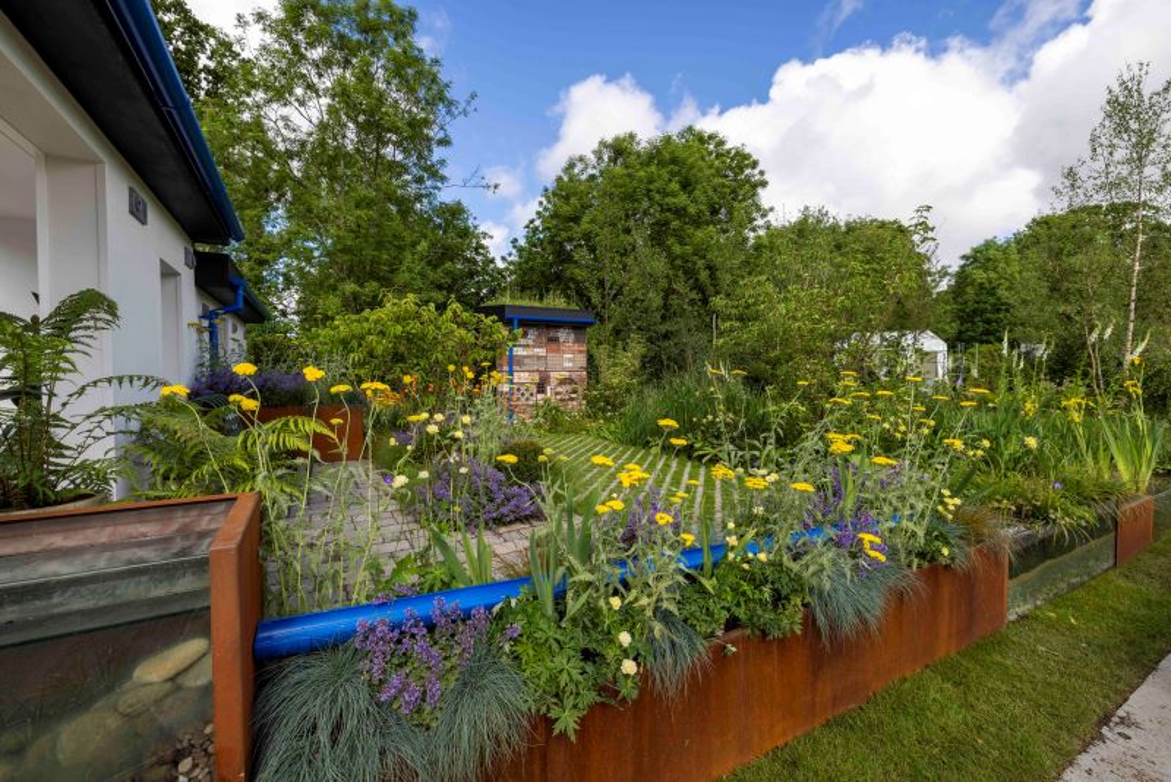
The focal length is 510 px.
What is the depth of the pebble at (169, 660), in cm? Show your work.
Edge pixels: (131, 681), (209, 642)
Actual span: about 17.7 cm
Span in pixels = sqrt((209 - 131)^2 + (681 - 642)^2) = 87 px
Distance = focal length * actual span / span in pixels = 510 * 17.7 / 87 = 103.8 cm
